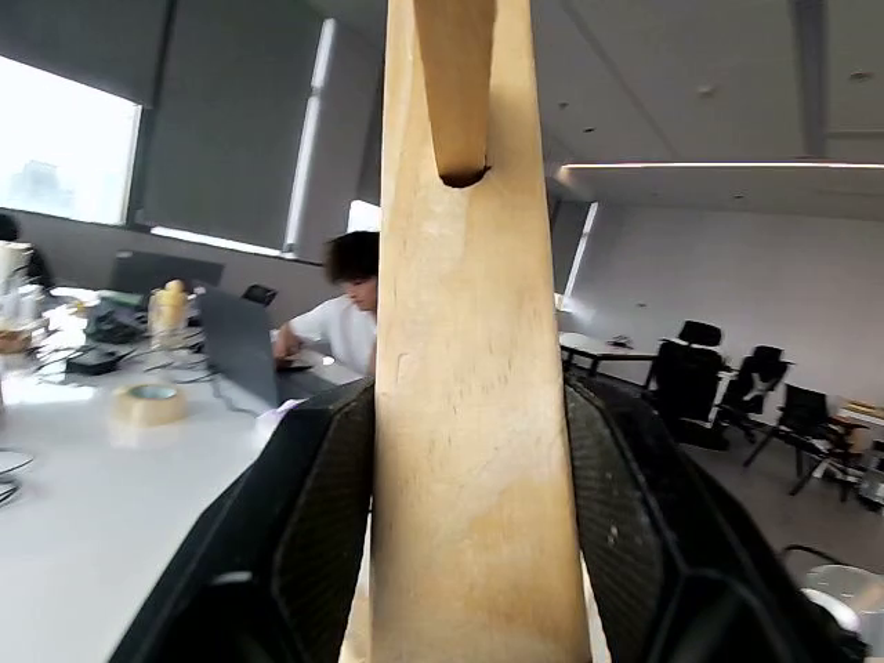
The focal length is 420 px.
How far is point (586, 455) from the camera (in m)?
0.076
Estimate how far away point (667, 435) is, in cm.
6.5
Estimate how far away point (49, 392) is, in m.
0.763
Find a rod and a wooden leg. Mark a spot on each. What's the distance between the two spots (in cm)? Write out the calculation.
Rod: at (456, 83), depth ≈ 6.9 cm
Wooden leg: at (475, 387), depth ≈ 8.3 cm
Offset in the image plane ≈ 5.1 cm
Depth offset = 8.3 - 6.9 = 1.4 cm
Total distance = sqrt(offset in the image plane^2 + depth offset^2) = sqrt(5.1^2 + 1.4^2) = 5.3 cm
